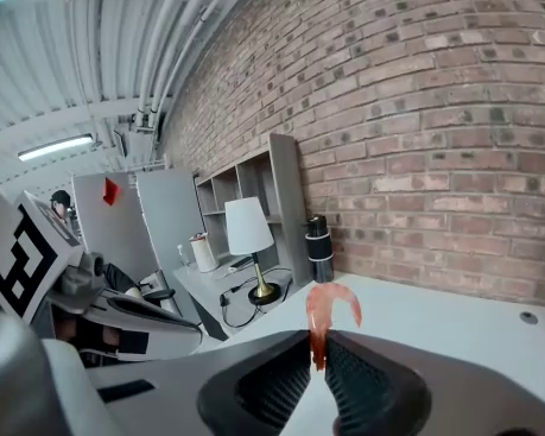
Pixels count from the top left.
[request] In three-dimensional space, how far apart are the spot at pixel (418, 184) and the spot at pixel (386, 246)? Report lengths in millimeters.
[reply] about 226 mm
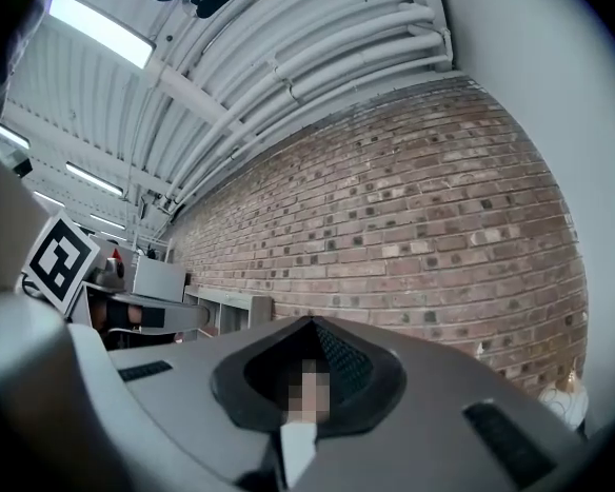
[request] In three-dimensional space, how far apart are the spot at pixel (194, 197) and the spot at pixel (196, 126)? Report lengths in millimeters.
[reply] about 1131 mm
